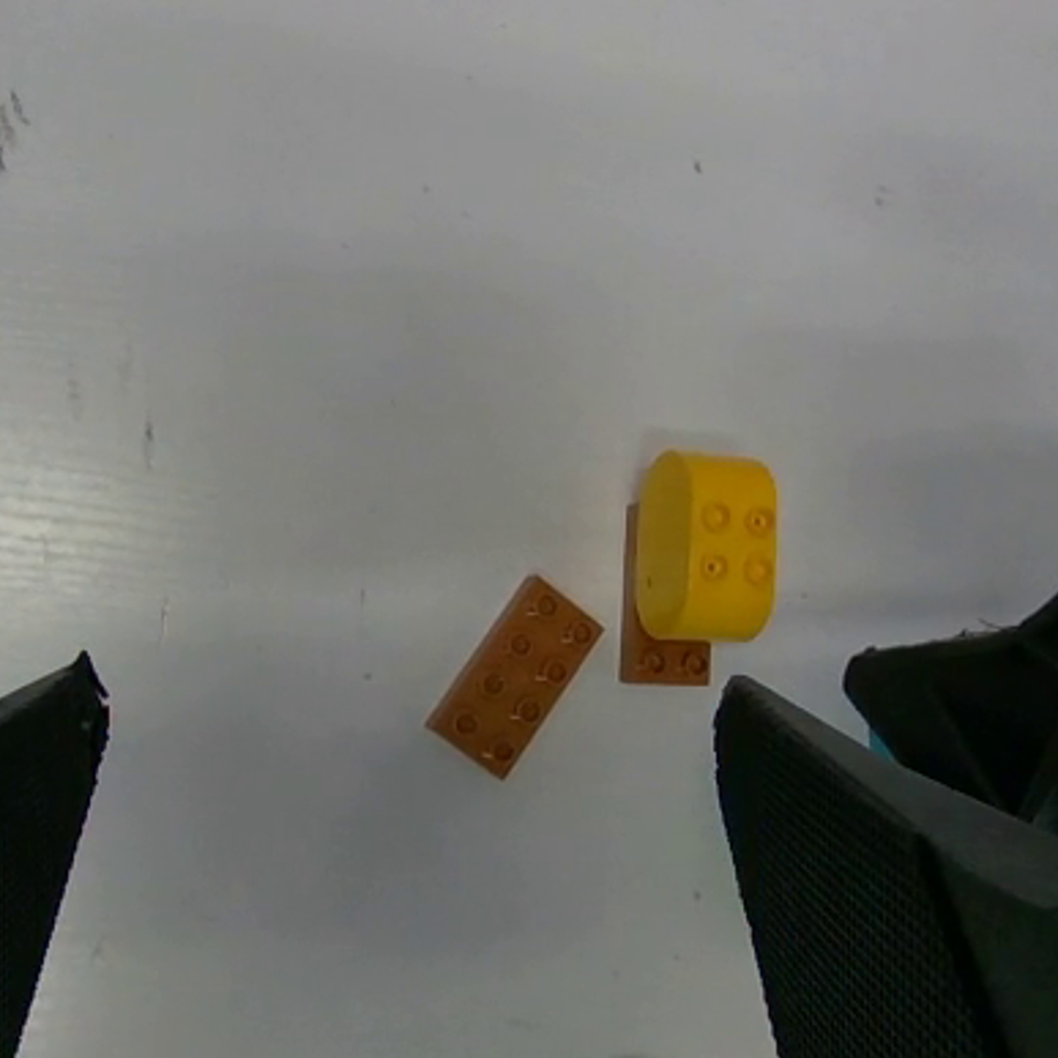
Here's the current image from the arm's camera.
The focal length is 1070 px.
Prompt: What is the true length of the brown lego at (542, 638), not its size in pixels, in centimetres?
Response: About 6.2 centimetres.

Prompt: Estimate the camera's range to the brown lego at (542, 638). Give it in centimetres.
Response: About 36.5 centimetres.

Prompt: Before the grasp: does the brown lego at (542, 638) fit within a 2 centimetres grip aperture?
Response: No.

